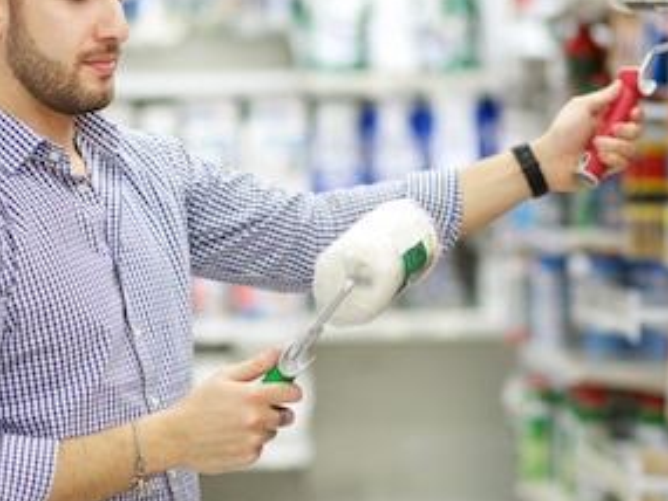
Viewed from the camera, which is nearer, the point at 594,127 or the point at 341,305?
the point at 341,305

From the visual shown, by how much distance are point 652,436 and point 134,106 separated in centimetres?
230

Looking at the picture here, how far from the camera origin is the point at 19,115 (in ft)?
8.15

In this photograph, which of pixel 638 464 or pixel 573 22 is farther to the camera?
pixel 573 22

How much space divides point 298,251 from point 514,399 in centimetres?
300

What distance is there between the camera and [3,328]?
235 centimetres

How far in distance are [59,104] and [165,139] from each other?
12.1 inches

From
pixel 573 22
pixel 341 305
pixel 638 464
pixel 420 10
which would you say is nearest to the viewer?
pixel 341 305

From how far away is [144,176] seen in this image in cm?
261

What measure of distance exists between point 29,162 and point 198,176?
1.20 feet

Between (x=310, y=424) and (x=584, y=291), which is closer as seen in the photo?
(x=584, y=291)

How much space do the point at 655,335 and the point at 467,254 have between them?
1.65m

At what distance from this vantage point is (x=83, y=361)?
2.38 metres

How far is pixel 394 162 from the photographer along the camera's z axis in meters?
6.02

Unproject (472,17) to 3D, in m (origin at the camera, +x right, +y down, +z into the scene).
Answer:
(0.40, -0.67, 6.02)

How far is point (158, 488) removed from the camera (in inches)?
96.1

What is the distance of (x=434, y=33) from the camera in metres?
5.99

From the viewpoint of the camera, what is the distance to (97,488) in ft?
7.42

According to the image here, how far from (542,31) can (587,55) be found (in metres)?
0.66

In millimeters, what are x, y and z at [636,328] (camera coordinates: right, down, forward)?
(569, 148, 3950)

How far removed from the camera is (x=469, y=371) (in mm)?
6488

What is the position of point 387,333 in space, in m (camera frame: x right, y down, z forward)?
(0.15, 0.24, 6.00)

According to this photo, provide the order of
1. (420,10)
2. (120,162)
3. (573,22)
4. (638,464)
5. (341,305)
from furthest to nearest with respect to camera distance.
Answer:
1. (420,10)
2. (573,22)
3. (638,464)
4. (120,162)
5. (341,305)
